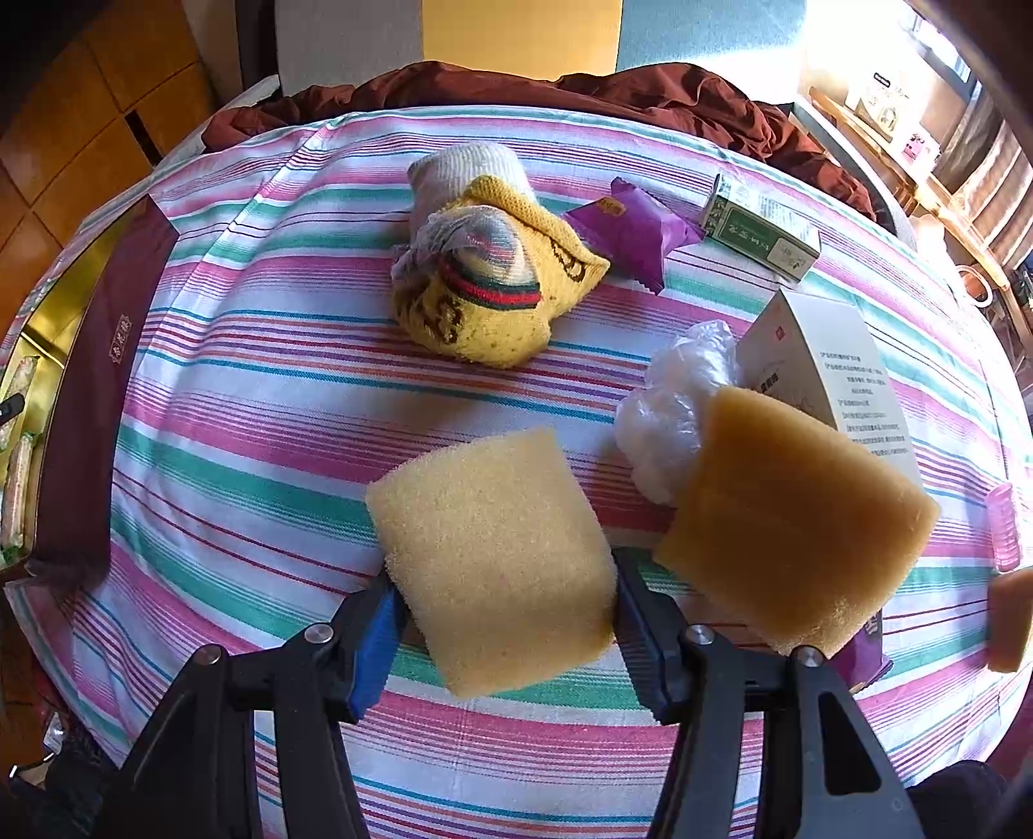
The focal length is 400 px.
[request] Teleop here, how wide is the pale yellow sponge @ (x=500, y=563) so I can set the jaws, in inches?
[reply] Approximately 2.3 in.
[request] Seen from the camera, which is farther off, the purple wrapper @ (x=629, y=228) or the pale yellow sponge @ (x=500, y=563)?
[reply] I think the purple wrapper.
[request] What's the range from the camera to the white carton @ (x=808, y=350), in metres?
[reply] Approximately 0.102 m.
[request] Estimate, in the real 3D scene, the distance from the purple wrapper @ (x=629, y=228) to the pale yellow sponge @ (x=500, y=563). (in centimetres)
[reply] About 15.0 cm, straight-line.
